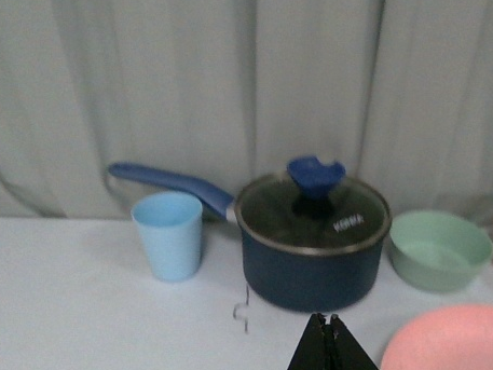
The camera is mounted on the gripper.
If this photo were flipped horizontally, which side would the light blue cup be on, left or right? right
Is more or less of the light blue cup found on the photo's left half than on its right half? more
